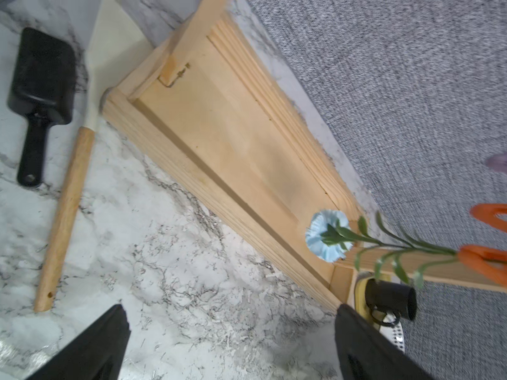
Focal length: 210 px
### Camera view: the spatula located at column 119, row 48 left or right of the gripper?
left

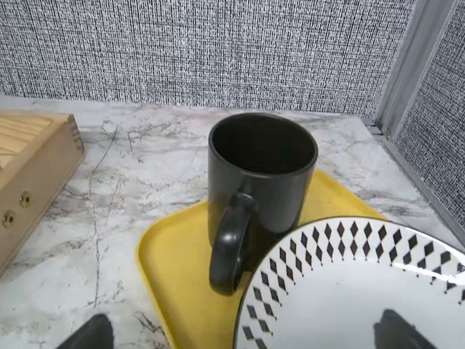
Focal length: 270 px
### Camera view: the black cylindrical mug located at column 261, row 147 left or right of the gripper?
right

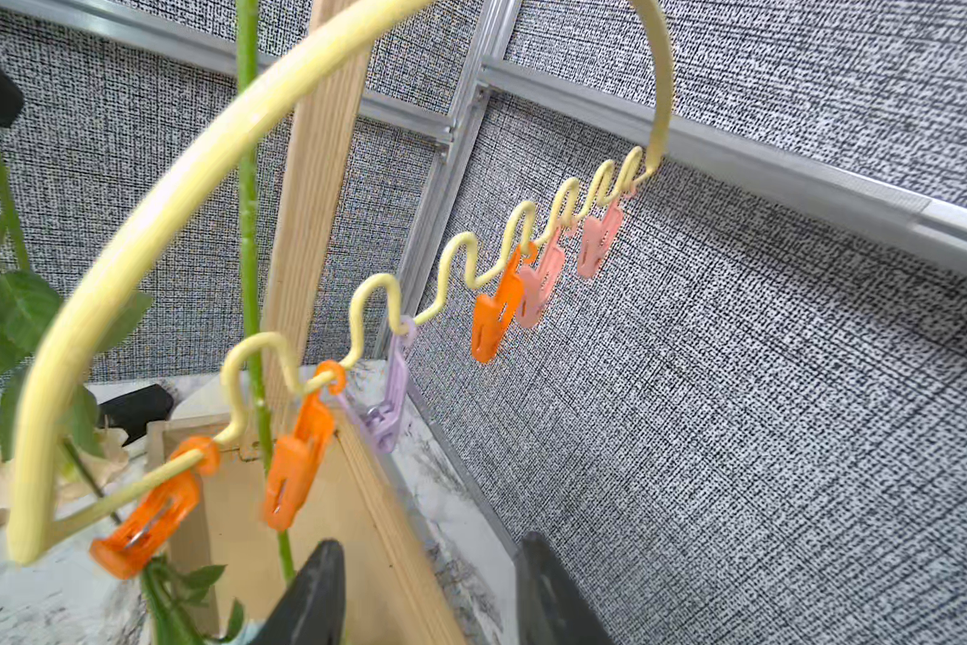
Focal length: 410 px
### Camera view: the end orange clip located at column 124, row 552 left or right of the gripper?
left

